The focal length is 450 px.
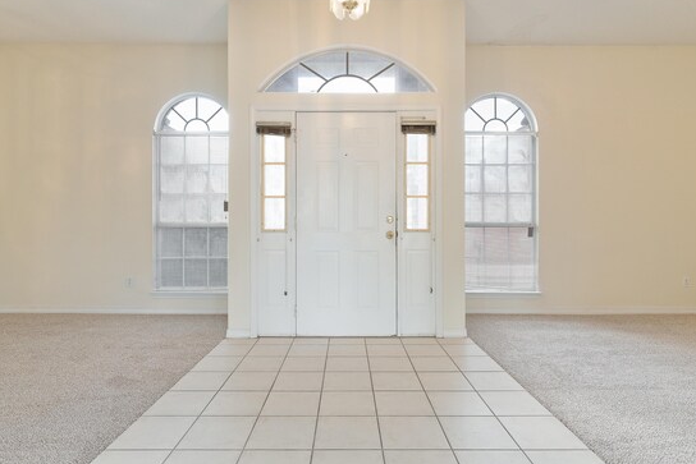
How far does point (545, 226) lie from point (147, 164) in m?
4.74

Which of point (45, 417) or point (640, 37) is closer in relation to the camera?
point (45, 417)

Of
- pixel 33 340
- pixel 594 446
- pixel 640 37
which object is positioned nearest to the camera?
pixel 594 446

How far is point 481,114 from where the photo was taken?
548 centimetres

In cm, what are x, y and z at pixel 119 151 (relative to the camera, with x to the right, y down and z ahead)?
(-269, -95, 535)

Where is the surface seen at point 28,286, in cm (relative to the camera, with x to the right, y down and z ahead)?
(-376, 65, 532)

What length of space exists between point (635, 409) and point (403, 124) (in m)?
2.85

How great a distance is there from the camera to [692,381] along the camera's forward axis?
119 inches

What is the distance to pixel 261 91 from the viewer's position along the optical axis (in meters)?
4.29

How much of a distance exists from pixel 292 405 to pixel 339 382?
48 cm

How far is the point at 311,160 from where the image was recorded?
428cm

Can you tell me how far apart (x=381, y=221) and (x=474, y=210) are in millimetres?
1705

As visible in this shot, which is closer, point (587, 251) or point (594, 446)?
point (594, 446)

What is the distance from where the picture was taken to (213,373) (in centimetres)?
318

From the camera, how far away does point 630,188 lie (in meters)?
5.33

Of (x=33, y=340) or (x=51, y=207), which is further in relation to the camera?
(x=51, y=207)

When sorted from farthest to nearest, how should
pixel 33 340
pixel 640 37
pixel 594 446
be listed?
pixel 640 37 > pixel 33 340 > pixel 594 446

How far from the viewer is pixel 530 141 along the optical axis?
17.8 feet

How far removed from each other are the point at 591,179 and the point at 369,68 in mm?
2986

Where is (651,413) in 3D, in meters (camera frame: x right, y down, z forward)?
(1.68, 1.01, 2.50)

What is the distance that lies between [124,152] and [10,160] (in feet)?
4.38

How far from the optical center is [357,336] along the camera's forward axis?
4.21 meters

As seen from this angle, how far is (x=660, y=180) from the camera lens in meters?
5.34
